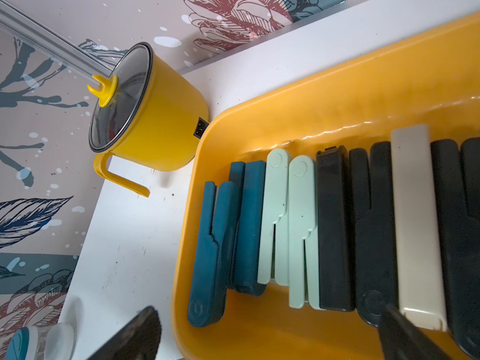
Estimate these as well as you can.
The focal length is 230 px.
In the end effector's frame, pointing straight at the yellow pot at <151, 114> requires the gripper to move up.
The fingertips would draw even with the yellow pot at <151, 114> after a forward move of 0.26 m.
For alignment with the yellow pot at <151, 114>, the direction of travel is left.
